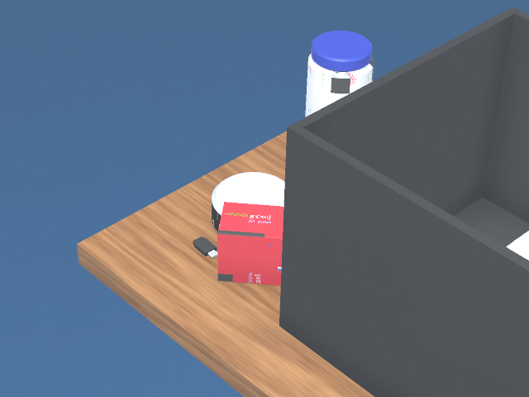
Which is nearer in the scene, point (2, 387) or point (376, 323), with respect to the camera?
point (376, 323)

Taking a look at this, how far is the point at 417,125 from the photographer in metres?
1.015

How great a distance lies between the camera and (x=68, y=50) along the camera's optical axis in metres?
3.074

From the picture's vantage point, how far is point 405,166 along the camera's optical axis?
1034 millimetres

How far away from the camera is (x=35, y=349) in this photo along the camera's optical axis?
7.128 ft

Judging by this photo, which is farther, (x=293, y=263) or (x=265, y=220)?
(x=265, y=220)

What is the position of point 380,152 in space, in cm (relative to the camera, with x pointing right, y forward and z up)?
(10.3, 99.1, 4.1)

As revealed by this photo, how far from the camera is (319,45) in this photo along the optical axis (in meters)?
1.156

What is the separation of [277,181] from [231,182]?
47mm

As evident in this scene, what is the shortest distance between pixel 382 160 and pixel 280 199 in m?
0.151

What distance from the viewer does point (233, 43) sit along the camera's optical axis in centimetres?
312.0

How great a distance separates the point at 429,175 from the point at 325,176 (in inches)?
8.83

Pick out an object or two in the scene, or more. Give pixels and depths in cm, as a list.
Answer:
- plug (205, 246): 110.2 cm

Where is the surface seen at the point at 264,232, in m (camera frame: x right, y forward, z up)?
(0.000, 1.035, -0.032)

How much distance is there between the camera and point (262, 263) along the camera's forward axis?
105.1cm

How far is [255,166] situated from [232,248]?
7.64 inches

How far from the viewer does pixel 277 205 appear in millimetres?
1108

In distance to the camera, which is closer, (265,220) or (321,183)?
(321,183)
